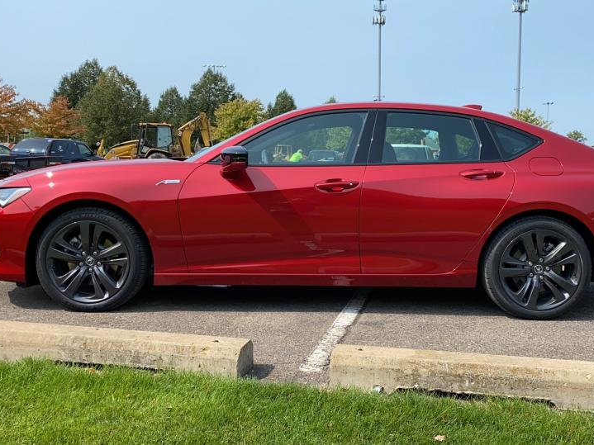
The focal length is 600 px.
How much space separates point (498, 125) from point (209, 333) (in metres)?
2.52

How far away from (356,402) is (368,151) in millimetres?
2089

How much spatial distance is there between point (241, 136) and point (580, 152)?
244 centimetres

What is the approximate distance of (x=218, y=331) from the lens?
155 inches

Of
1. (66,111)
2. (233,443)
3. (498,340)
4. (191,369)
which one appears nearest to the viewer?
(233,443)

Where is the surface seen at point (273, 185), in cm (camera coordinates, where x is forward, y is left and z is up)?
(415, 16, 26)

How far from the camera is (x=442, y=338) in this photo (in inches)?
147

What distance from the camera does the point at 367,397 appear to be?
2.69 meters

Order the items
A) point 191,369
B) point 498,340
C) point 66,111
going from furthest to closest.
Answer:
point 66,111, point 498,340, point 191,369

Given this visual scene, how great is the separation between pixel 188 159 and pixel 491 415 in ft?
9.19

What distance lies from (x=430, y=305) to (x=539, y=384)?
194 centimetres

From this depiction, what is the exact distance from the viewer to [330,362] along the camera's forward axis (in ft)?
9.51

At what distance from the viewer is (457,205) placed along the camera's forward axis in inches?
160

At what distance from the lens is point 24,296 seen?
4.85 metres

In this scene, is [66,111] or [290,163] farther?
[66,111]

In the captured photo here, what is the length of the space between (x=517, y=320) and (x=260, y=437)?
8.14ft

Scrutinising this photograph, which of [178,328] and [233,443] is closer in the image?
[233,443]

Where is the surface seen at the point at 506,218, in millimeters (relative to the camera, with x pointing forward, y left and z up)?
(4058, -1443, 29)

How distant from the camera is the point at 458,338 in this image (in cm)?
373

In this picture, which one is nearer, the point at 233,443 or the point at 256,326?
the point at 233,443

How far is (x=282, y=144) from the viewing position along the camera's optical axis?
4.33 meters

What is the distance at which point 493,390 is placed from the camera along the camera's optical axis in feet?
8.83

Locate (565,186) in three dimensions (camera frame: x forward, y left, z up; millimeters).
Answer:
(4057, -1857, 252)
